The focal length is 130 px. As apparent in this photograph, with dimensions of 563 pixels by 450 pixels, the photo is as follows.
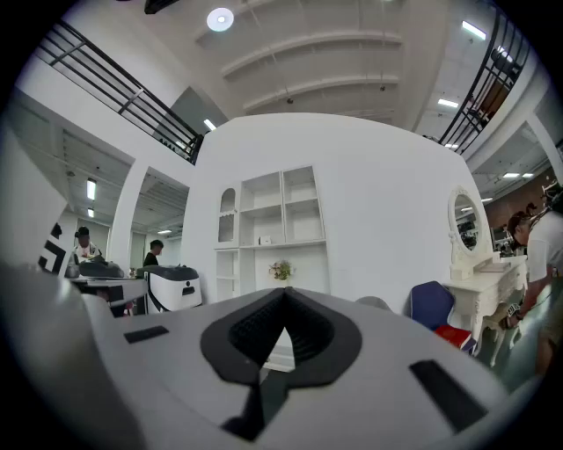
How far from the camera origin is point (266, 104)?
385.7cm

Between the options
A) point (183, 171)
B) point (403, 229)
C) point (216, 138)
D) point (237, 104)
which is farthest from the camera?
point (237, 104)

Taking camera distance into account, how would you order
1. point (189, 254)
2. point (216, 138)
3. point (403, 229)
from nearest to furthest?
point (403, 229) → point (189, 254) → point (216, 138)

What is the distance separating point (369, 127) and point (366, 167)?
649 millimetres

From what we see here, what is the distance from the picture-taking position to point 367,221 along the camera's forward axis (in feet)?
3.337

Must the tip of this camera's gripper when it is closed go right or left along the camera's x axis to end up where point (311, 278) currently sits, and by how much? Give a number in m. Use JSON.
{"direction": "right", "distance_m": 0.239}

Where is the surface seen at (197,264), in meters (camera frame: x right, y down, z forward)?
(-1.102, 0.515, 1.485)

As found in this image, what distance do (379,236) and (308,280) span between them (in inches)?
27.53

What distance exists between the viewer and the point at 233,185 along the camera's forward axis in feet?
4.042

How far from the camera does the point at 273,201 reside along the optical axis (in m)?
1.323

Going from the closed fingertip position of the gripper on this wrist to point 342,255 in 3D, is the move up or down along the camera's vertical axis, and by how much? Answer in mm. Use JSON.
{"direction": "down", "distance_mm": 198}

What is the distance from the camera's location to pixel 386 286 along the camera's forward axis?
854 mm

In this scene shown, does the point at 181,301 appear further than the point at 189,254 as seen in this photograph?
No

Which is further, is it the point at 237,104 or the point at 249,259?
the point at 237,104

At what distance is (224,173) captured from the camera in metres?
1.681

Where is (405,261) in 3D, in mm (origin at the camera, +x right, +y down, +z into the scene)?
(996, 302, 845)

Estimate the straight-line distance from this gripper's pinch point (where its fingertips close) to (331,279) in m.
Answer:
0.818

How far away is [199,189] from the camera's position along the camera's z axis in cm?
181.4

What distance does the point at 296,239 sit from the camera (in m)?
1.172

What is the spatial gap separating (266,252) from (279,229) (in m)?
0.252

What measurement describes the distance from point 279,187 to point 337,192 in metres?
0.574

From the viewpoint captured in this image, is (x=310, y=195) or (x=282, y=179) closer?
(x=282, y=179)

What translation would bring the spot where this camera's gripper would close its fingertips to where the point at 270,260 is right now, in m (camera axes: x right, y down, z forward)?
(-0.120, 0.283, 1.105)

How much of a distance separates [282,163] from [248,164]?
1.540 ft

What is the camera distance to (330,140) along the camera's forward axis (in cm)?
130.0

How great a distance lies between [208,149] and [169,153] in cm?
69.4

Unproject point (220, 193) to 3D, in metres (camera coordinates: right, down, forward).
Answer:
(-0.650, -0.315, 1.265)
